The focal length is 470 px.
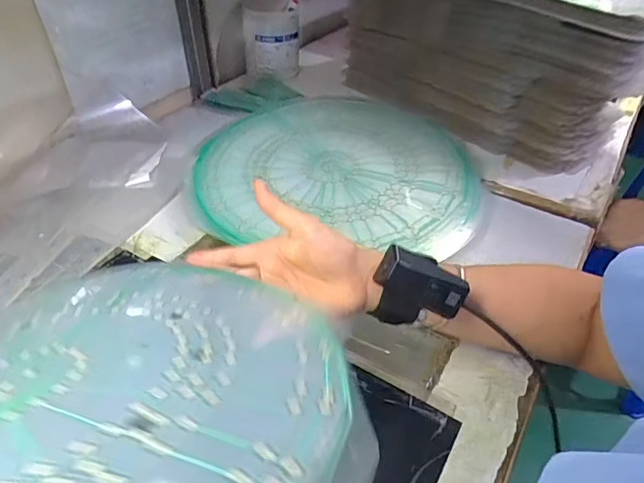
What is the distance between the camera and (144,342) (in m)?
0.271

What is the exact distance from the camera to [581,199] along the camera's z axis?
58.1 cm

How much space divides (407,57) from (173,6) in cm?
36.5

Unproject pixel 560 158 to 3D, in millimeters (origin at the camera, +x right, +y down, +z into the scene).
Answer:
(309, -108, 612)

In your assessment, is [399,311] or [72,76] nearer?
[399,311]

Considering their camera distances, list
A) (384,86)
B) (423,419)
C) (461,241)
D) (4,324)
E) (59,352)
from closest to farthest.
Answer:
(59,352) < (4,324) < (423,419) < (461,241) < (384,86)

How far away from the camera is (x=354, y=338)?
439mm

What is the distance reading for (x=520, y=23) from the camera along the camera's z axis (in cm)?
58.2

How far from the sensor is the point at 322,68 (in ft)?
3.070

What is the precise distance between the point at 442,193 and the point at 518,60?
8.24 inches

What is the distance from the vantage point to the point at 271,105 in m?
0.785

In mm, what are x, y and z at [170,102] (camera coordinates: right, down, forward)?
(-241, -221, 751)

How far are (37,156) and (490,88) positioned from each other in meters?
0.621

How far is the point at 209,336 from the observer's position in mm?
277

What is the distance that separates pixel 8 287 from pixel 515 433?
1.658 feet

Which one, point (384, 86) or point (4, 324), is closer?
point (4, 324)

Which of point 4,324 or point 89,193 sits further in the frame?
point 89,193

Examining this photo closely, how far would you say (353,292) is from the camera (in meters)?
0.381

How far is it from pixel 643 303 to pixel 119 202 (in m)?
0.558

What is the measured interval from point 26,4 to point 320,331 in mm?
535

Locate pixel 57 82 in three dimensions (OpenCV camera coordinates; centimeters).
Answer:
(-34.1, -20.5, 61.1)

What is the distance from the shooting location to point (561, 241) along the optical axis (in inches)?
21.31

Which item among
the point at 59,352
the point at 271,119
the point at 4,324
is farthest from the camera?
the point at 271,119
